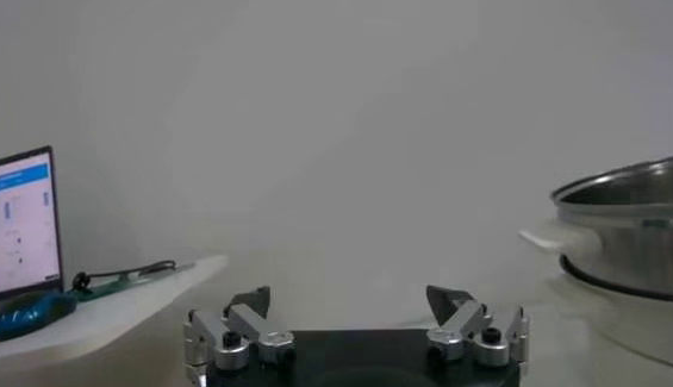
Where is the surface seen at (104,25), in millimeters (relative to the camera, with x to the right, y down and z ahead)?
(-462, -333, 770)

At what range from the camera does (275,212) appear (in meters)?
0.743

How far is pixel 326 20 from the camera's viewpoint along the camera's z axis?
70.6 cm

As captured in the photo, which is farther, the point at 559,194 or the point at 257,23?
the point at 257,23

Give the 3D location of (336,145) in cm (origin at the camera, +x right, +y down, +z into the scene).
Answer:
(-0.1, -8.6, 71.7)

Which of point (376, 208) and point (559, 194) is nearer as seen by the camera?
point (559, 194)

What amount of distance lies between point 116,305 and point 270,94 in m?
0.442

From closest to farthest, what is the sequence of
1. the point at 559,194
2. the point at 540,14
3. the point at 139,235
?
the point at 559,194 < the point at 540,14 < the point at 139,235

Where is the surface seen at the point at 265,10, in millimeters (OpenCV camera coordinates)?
(-131, -334, 721)

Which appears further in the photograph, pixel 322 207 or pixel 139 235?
pixel 139 235

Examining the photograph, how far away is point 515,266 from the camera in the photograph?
68.8 cm

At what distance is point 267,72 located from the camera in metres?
0.727

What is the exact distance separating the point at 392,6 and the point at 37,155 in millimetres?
671

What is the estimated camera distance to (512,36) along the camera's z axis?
2.178 ft

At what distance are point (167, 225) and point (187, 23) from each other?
394 millimetres

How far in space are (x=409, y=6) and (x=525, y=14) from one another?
19.1 centimetres

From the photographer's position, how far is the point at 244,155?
74.4 centimetres

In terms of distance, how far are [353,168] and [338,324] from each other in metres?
0.295

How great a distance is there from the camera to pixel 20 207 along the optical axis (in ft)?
2.167

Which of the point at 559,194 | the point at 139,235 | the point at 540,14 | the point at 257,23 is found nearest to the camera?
the point at 559,194

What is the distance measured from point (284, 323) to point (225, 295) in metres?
0.129

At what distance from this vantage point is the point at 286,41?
719mm

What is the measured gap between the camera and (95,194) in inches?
31.40
